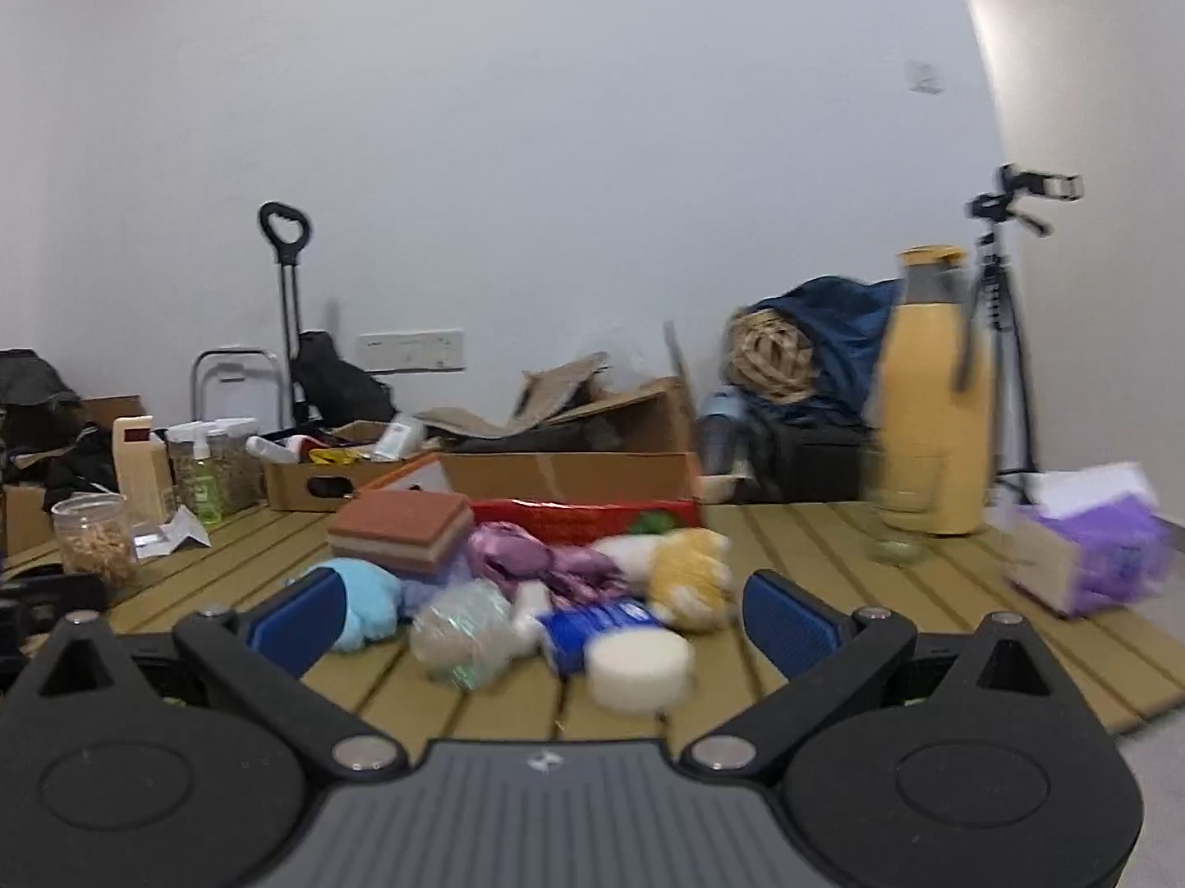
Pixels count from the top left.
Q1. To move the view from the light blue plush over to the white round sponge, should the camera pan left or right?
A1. Right

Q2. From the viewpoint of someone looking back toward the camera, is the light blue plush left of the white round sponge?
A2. No

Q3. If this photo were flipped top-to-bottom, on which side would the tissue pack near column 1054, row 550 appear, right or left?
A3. Right

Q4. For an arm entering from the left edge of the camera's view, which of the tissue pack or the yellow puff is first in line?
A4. The yellow puff

